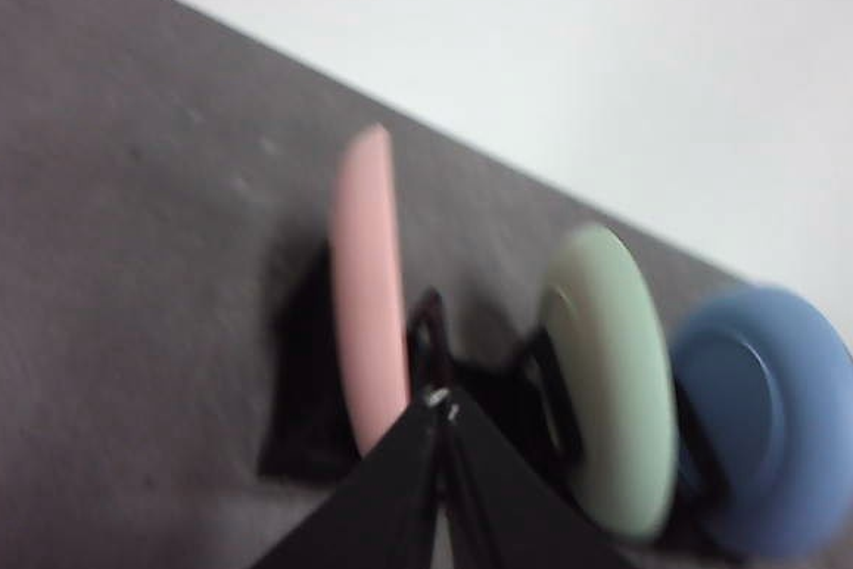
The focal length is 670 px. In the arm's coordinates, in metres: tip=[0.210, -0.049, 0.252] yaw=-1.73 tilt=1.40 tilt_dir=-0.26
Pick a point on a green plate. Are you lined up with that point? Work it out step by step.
Green plate: pixel (613, 375)
Spot straight below the gripper: below the image
Gap right in the image ≈ 0.153 m
Gap up in the image ≈ 0.174 m
Image right, in the arm's axes = (cos(yaw), sin(yaw)) = (cos(-1.73), sin(-1.73)) = (-0.159, -0.987)
Image up, in the arm's axes = (-sin(yaw), cos(yaw)) = (0.987, -0.159)
Move = gap right × image right + gap up × image up = 0.153 × (-0.159, -0.987) + 0.174 × (0.987, -0.159) = (0.147, -0.179) m
Goal = tip + move = (0.210, -0.049) + (0.147, -0.179) = (0.357, -0.228) m
Length of the move = √(0.147² + (-0.179)²) = 0.232 m
Lined up (within 0.02 m)? 0.232 ≥ 0.02, so no
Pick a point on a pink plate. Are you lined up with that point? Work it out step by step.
Pink plate: pixel (369, 286)
Spot straight below the gripper: below the image
Gap right in the image ≈ 0.009 m
Gap up in the image ≈ 0.139 m
Image right, in the arm's axes = (cos(yaw), sin(yaw)) = (cos(-1.73), sin(-1.73)) = (-0.159, -0.987)
Image up, in the arm's axes = (-sin(yaw), cos(yaw)) = (0.987, -0.159)
Move = gap right × image right + gap up × image up = 0.009 × (-0.159, -0.987) + 0.139 × (0.987, -0.159) = (0.136, -0.031) m
Goal = tip + move = (0.210, -0.049) + (0.136, -0.031) = (0.346, -0.080) m
Length of the move = √(0.136² + (-0.031)²) = 0.139 m
Lined up (within 0.02 m)? 0.139 ≥ 0.02, so no
